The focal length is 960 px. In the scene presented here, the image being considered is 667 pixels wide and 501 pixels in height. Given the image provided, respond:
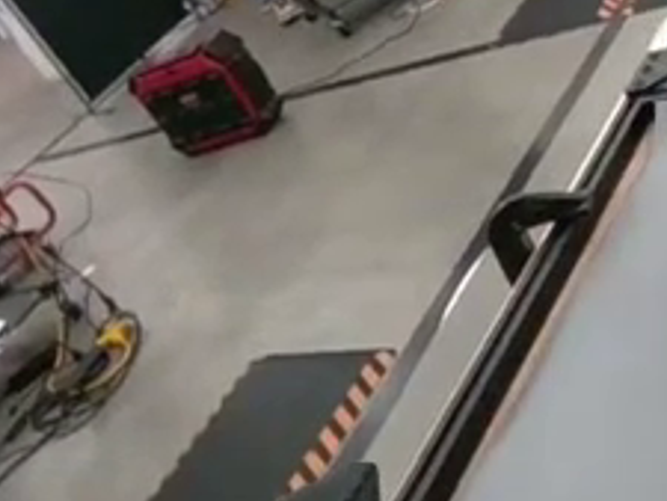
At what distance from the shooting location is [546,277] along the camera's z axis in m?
0.662

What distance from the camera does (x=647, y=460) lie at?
18.77 inches

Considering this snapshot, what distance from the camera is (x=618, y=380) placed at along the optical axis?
541mm

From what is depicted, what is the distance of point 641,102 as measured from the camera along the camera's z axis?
2.559ft

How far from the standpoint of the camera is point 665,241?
0.623m

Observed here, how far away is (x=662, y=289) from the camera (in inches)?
22.98

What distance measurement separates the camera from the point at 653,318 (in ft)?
1.863

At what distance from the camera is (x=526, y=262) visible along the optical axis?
0.723 metres

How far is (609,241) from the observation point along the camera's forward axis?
0.661 m
